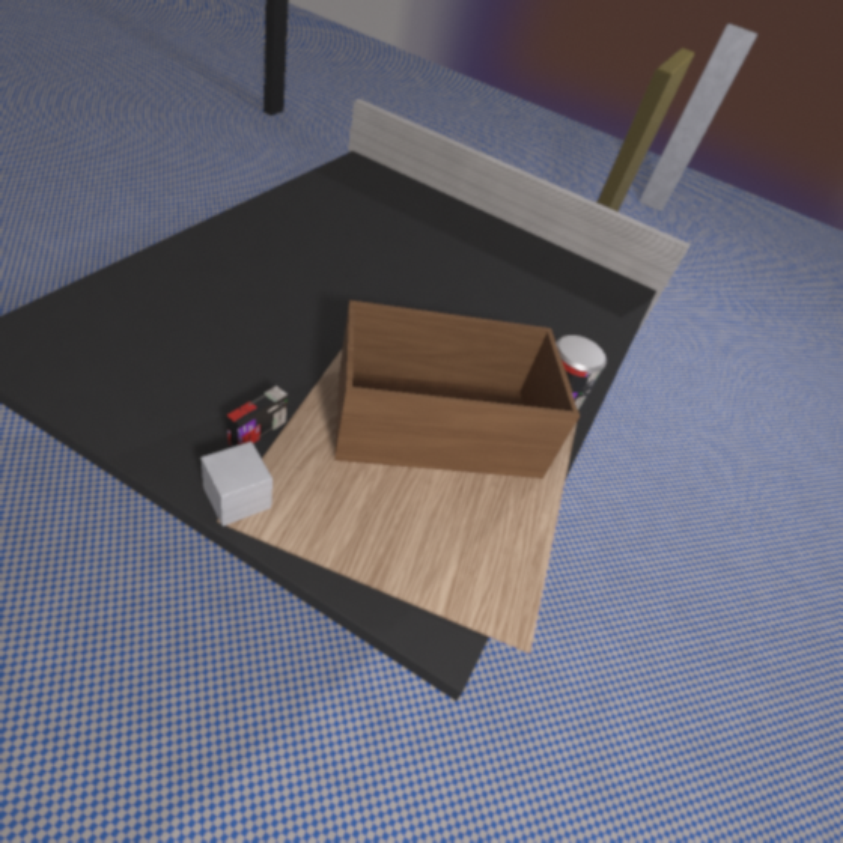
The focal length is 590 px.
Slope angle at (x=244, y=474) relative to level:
0 degrees
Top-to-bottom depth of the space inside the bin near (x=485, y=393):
0.117 metres
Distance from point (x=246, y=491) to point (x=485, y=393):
0.393 metres
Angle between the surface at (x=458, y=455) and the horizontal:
90 degrees
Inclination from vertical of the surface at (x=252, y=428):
0 degrees
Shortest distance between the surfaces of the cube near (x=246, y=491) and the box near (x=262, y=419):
0.035 metres
